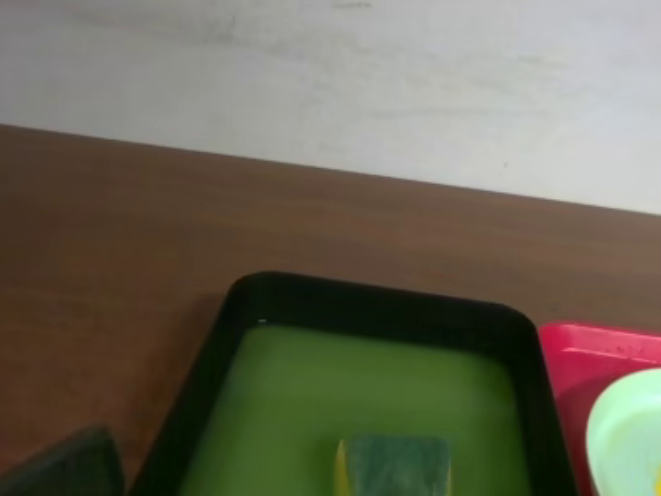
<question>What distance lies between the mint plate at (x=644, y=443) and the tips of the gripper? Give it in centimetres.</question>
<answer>28.7 cm</answer>
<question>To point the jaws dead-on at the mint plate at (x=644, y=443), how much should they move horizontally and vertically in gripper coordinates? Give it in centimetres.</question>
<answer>right: 13.9 cm and down: 17.6 cm</answer>
